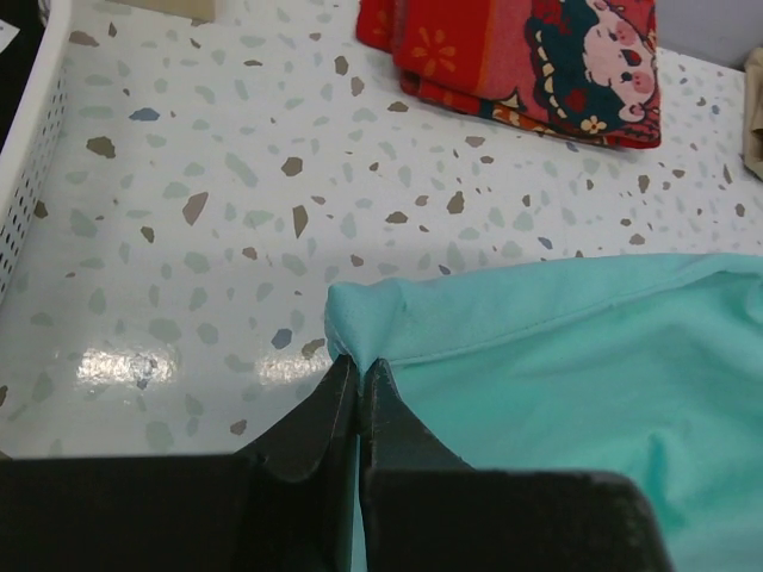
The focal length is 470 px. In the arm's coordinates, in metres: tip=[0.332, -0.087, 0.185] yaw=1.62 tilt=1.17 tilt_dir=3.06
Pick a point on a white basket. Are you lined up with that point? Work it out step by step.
White basket: pixel (30, 143)
Spot straight below the gripper: (296, 403)
Offset right in the image: about -0.146 m
Offset up in the image: about 0.114 m
Image right, in the arm's axes = (cos(yaw), sin(yaw)) = (cos(1.62), sin(1.62)) = (-0.049, 0.999)
Image up, in the arm's axes = (-sin(yaw), cos(yaw)) = (-0.999, -0.049)
Move = offset right * image right + offset up * image up = -0.146 * (-0.049, 0.999) + 0.114 * (-0.999, -0.049) = (-0.107, -0.151) m
Target = tip + move = (0.332, -0.087) + (-0.107, -0.151) = (0.225, -0.238) m
Length of the move = sqrt((-0.107)^2 + (-0.151)^2) = 0.185 m
Lined up (within 0.02 m)? 0.185 >= 0.02, so no
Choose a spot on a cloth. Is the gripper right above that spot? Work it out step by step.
Cloth: pixel (565, 68)
Spot straight below the gripper: (296, 403)
Offset right in the image: about 0.226 m
Offset up in the image: about 0.305 m
Image right, in the arm's axes = (cos(yaw), sin(yaw)) = (cos(1.62), sin(1.62)) = (-0.049, 0.999)
Image up, in the arm's axes = (-sin(yaw), cos(yaw)) = (-0.999, -0.049)
Move = offset right * image right + offset up * image up = 0.226 * (-0.049, 0.999) + 0.305 * (-0.999, -0.049) = (-0.316, 0.211) m
Target = tip + move = (0.332, -0.087) + (-0.316, 0.211) = (0.016, 0.124) m
Length of the move = sqrt((-0.316)^2 + 0.211^2) = 0.380 m
Lined up (within 0.02 m)? 0.380 >= 0.02, so no
